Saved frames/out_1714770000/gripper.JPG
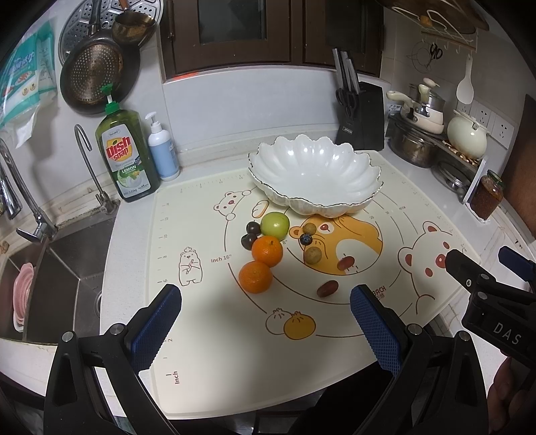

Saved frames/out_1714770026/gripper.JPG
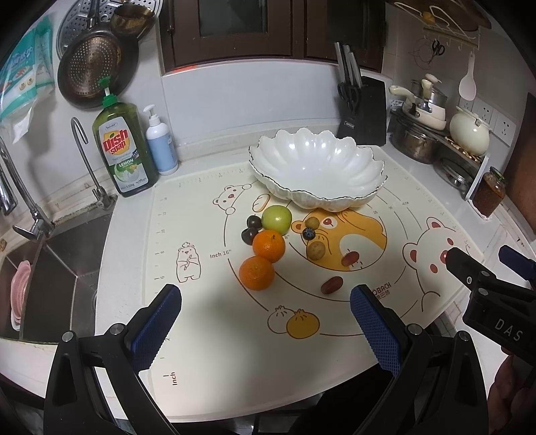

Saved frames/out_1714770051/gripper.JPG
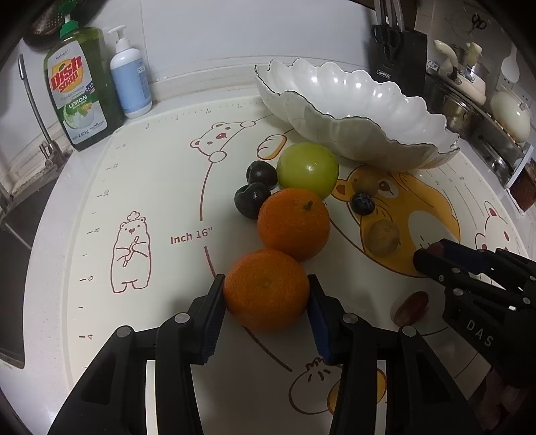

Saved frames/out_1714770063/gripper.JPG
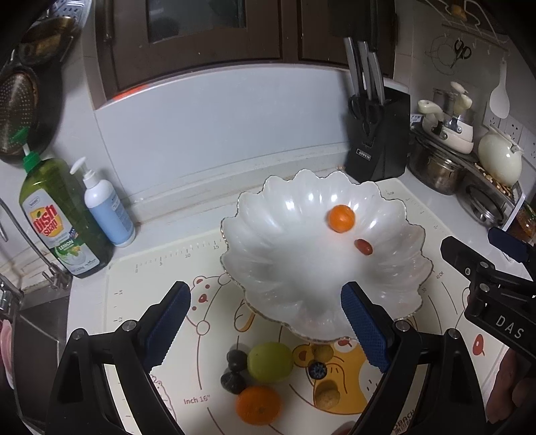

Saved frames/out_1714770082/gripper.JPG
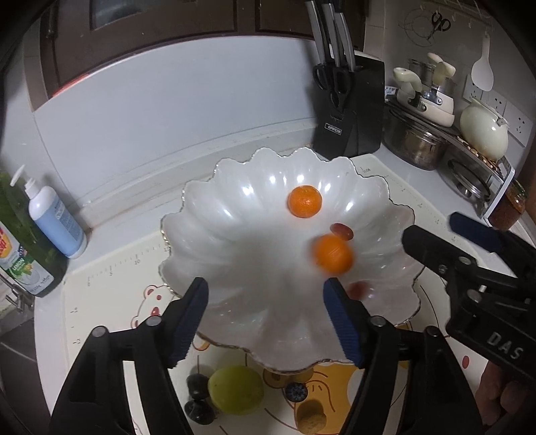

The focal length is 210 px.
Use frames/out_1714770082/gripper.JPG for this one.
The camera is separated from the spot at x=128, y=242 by 0.268 metres.
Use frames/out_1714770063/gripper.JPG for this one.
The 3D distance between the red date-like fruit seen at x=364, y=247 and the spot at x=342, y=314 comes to 0.113 metres.
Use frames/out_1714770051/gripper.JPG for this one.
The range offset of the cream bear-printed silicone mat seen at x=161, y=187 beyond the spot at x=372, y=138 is 0.042 metres.
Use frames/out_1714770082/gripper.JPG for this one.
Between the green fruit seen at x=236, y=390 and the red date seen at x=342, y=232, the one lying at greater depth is the red date.
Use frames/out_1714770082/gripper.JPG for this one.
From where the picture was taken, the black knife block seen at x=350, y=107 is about 0.309 metres away.
